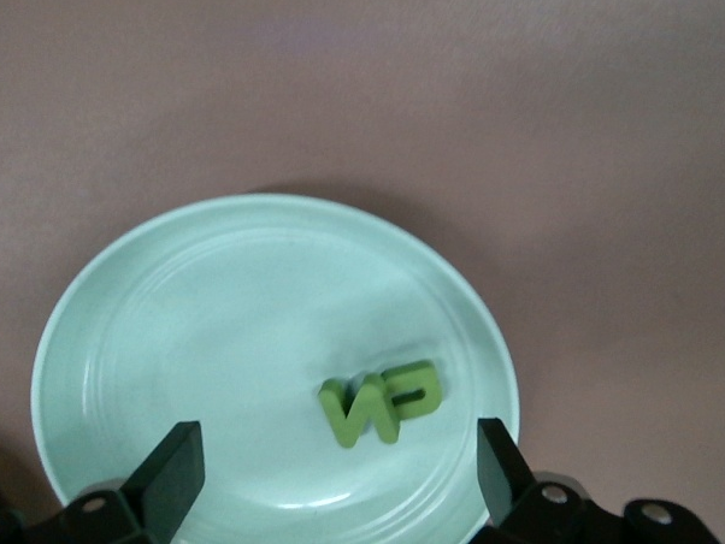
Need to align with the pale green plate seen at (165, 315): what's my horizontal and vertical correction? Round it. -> 3 inches left / 1 inch up
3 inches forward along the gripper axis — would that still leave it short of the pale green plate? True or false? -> False
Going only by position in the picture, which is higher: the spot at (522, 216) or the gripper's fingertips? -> The spot at (522, 216)
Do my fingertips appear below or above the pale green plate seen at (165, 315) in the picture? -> Below
